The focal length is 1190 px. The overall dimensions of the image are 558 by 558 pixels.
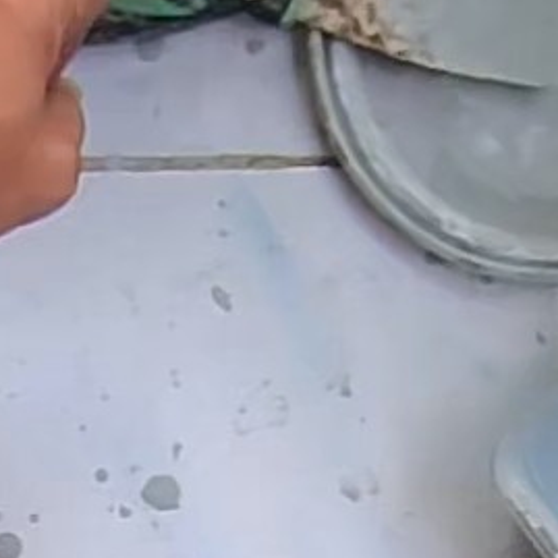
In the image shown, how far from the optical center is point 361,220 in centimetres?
46.2

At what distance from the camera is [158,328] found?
0.464m

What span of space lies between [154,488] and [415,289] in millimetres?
128

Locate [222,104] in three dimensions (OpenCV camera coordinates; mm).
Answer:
(-22, -67, 468)

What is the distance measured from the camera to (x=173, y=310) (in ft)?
1.522

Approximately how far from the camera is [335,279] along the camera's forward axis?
1.516ft

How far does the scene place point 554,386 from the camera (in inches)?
17.67

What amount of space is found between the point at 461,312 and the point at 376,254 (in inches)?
1.55

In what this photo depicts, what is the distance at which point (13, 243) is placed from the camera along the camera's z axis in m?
0.465

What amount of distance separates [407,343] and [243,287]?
0.067 m

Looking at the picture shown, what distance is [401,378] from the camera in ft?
1.509

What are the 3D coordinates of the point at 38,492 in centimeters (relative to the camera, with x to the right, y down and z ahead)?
(-9.5, 8.5, 46.5)

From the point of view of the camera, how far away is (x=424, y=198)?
453 mm

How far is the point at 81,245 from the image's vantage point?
0.465 meters

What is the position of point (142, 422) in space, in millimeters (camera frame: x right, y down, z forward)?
(-54, 56, 464)
